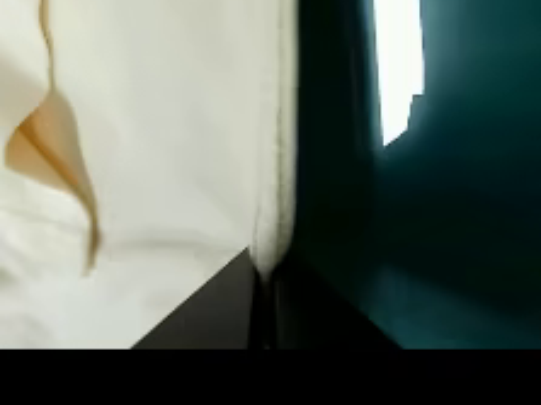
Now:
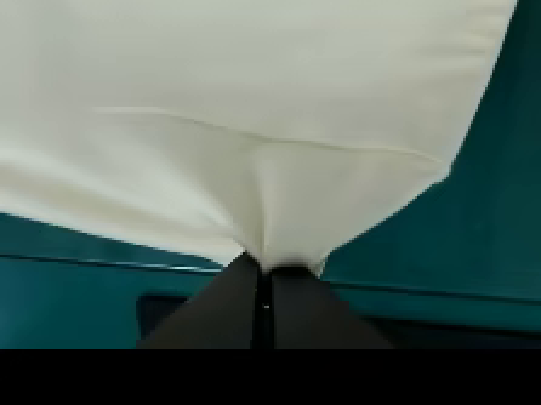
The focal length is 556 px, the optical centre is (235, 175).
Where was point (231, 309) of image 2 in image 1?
on the gripper
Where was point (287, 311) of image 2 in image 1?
on the gripper
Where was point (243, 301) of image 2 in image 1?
on the gripper
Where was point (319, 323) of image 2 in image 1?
on the gripper
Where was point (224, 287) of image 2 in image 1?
on the gripper
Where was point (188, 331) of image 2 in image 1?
on the gripper
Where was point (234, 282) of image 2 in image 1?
on the gripper
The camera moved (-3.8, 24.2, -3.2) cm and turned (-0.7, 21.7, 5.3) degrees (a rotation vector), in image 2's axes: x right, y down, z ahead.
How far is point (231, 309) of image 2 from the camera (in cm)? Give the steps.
In image 1: it moves with the camera, so can't triangulate
Estimated depth ≈ 12.0 cm
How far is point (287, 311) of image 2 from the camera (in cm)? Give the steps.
In image 1: it moves with the camera, so can't triangulate
Estimated depth ≈ 11.9 cm
